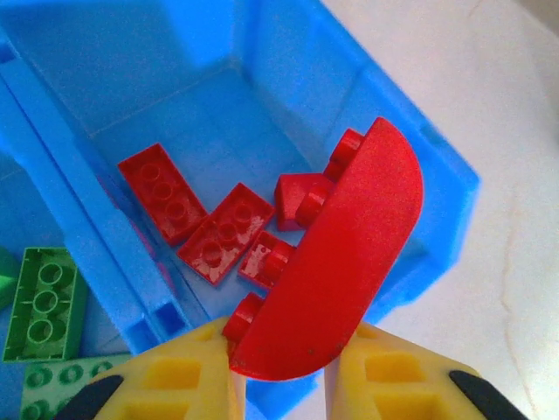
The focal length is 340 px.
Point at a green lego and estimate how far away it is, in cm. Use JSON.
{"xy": [51, 293], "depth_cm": 20.1}
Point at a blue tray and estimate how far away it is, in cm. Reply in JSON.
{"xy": [249, 87], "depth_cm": 27.8}
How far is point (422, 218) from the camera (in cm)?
19.9
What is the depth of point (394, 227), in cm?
7.3
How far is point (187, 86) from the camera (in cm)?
27.1
